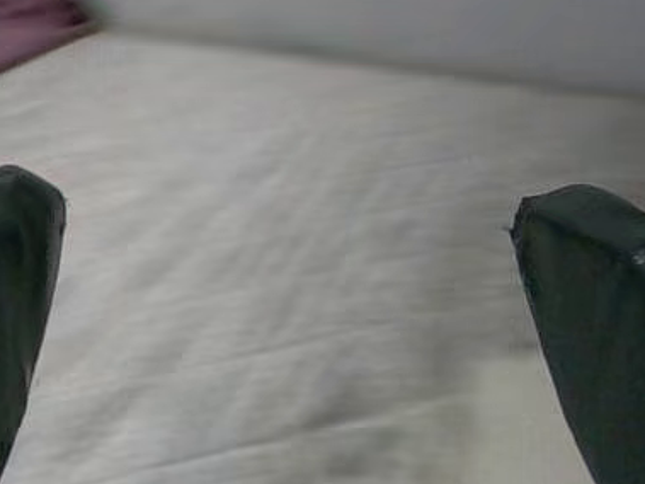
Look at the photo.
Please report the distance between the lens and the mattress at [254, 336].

approximately 25.5 inches

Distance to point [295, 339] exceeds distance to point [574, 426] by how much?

approximately 21.7 inches

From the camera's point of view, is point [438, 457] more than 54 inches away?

no

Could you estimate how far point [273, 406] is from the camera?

approximately 22.8 inches

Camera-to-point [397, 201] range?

approximately 33.6 inches

